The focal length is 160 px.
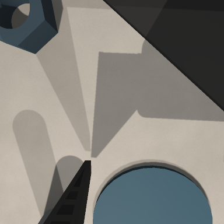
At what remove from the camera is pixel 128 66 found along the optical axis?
0.114 metres

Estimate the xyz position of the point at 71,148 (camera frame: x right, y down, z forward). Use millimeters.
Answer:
(-31, 28, 122)

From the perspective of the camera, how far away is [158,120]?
11.7cm

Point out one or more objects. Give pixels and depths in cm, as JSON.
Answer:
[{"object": "coaster", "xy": [152, 199], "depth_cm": 11.9}, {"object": "nut", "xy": [24, 35], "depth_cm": 9.4}]

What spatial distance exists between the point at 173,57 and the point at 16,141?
5.18 inches

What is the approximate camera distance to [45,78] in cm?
11.7

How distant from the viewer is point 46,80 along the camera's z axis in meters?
0.117

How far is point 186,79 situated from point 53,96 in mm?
96

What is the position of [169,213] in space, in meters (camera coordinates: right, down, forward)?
(0.043, 0.076, 0.120)

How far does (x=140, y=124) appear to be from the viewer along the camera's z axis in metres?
0.118

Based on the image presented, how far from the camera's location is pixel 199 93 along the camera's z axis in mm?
114

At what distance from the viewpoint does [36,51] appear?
0.114 meters

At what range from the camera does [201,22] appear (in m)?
0.111
